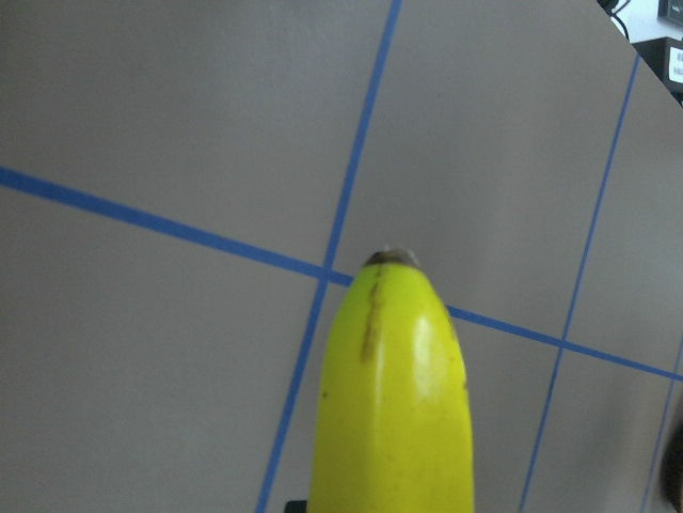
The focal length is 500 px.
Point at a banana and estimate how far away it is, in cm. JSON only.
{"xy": [392, 453], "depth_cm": 11.1}
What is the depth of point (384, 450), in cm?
11.2
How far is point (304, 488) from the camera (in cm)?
41.0
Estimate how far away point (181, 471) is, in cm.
35.5
